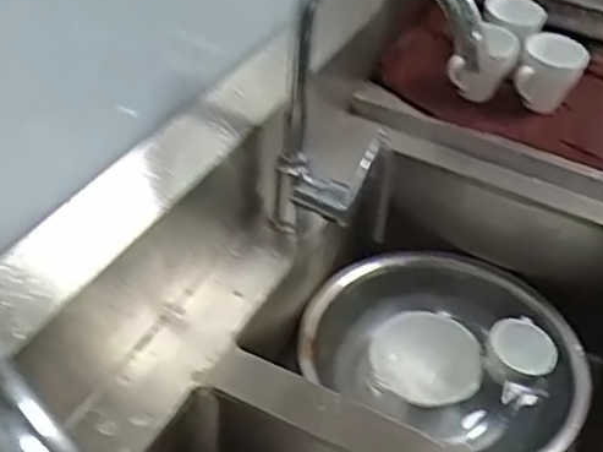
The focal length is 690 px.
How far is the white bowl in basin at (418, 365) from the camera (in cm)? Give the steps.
Edge pixels: (367, 357), (482, 357)
Actual size ≈ 14.9 cm
Size in pixels = 482 − 367 = 115 px
Depth = focal length × actual size ÷ size in pixels = 690 × 14.9 ÷ 115 = 89.4 cm
